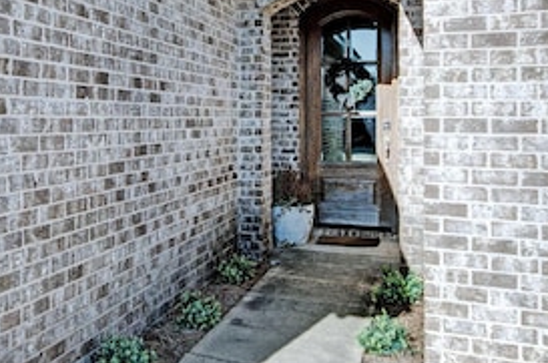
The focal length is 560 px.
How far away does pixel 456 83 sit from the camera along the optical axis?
3.96 meters

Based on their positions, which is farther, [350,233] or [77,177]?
[350,233]

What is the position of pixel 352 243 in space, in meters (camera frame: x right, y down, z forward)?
(0.99, 0.79, 8.15)

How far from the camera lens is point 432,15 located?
3.92 m

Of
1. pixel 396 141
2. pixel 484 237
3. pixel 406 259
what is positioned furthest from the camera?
pixel 396 141

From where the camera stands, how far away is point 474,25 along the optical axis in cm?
388

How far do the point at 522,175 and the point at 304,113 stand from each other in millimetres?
5119

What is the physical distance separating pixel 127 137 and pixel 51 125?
1051mm

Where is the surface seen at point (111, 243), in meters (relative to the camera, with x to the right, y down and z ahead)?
(-1.24, 0.46, 4.22)

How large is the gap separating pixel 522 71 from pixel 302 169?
203 inches

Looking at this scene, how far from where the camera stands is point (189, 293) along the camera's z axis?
5.51 m

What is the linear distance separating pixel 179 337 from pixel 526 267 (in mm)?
2620

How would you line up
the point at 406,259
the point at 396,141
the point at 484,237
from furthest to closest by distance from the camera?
1. the point at 396,141
2. the point at 406,259
3. the point at 484,237

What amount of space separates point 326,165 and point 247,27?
10.3 ft

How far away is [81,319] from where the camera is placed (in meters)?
3.85

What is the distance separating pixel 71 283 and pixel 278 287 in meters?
2.89

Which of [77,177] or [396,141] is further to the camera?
[396,141]

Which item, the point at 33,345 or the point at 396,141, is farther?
the point at 396,141

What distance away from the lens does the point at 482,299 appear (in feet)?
13.4

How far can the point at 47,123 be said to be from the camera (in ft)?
11.0

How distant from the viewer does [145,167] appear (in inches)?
187

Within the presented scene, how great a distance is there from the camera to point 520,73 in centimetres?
386

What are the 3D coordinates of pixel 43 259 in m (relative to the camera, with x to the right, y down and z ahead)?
(-1.43, 0.48, 3.40)
